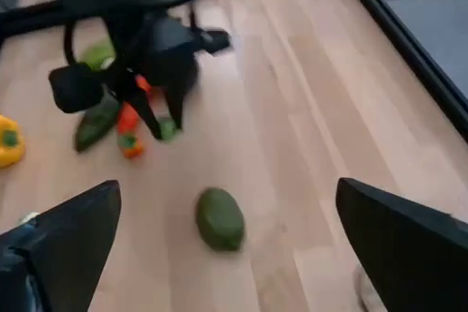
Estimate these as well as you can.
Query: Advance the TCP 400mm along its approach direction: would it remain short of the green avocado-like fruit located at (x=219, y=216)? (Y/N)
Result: N
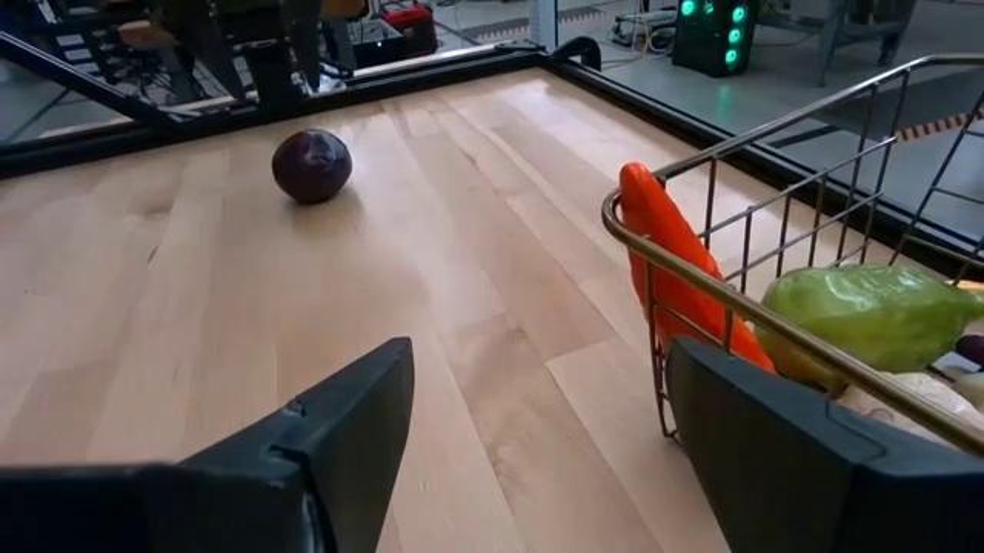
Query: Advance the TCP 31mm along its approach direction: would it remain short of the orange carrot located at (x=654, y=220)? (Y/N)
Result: Y
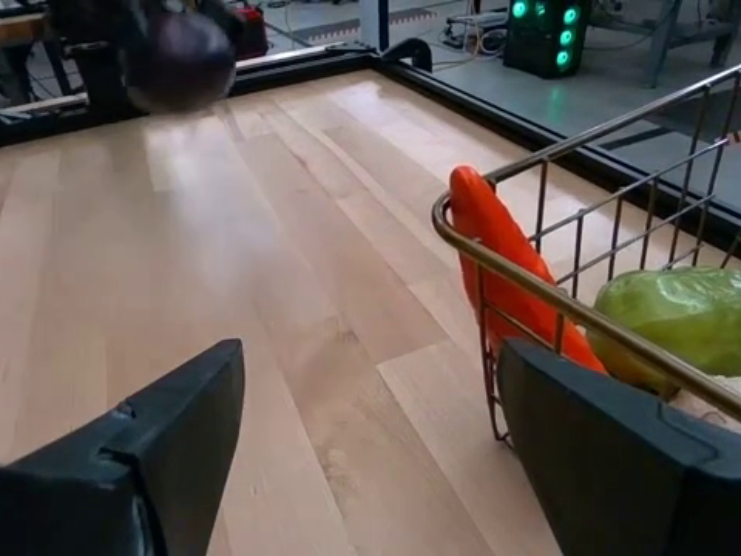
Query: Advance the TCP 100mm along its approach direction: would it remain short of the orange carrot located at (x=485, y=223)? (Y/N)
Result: N
